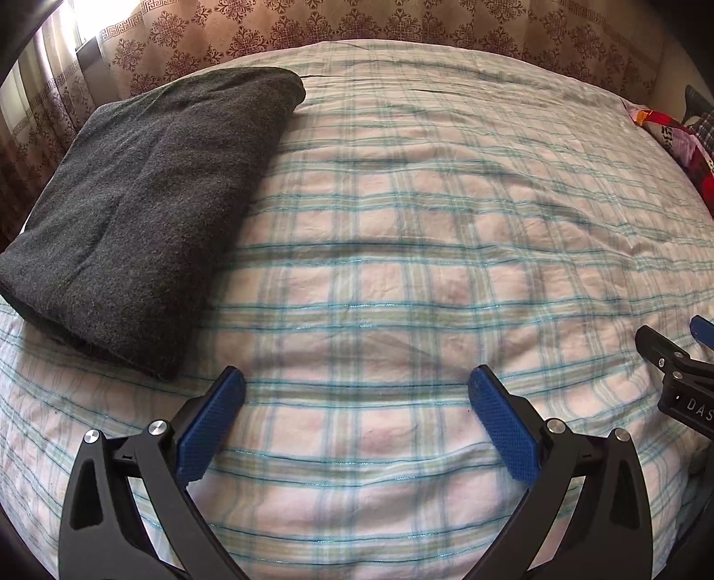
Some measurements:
### What's the camera depth reading for the point at (501, 363), in millimetres? Tell me briefly.
Somewhere near 110 millimeters.

### Which of the dark grey pants at (147, 209) and the point at (327, 209) is at the front, depth-wise? Tell me briefly.
That would be the dark grey pants at (147, 209).

### Find the depth of the point at (474, 156). Use millimetres. Tell me briefly.
176 millimeters, roughly.

